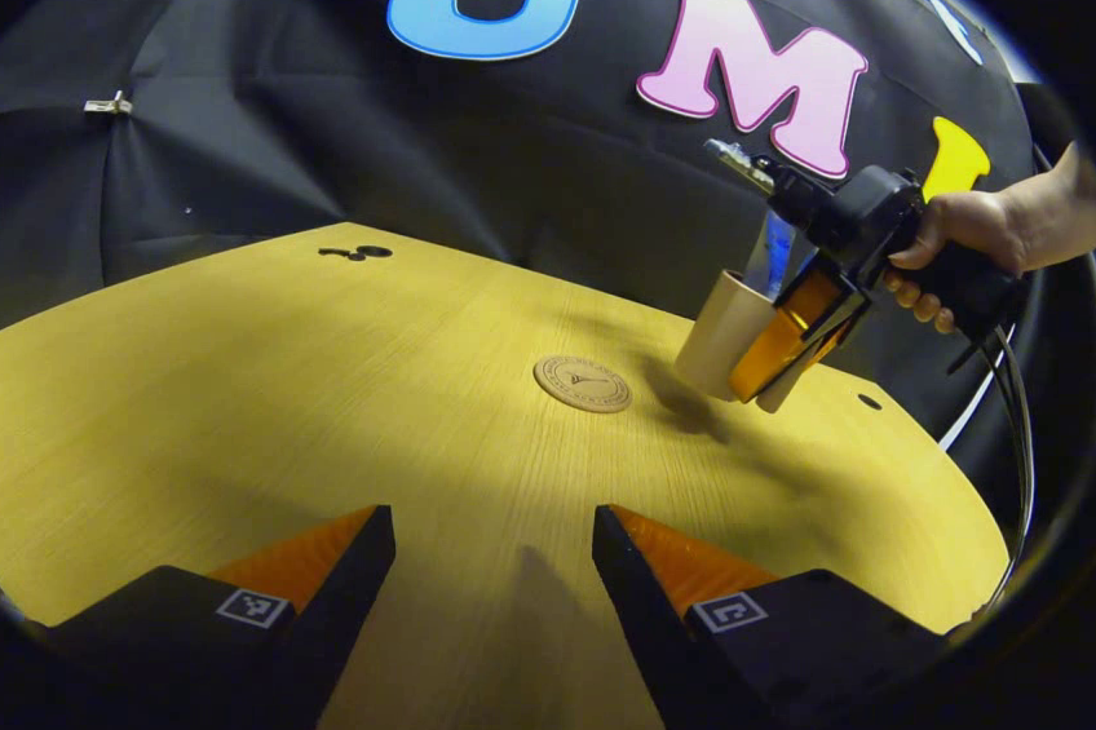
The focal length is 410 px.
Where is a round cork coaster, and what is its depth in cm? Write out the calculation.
Pixel: (584, 383)
Edges: (533, 367), (632, 400)
Apparent size = sqrt((632 - 533)**2 + (400 - 367)**2) = 104 px
True size ~ 9.2 cm
Depth = focal length * true size / apparent size = 410 * 9.2 / 104 = 36.3 cm
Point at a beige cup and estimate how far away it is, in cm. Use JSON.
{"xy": [717, 317], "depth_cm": 28.8}
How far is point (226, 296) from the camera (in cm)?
32.3
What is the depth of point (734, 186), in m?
0.508
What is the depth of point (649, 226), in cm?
58.1
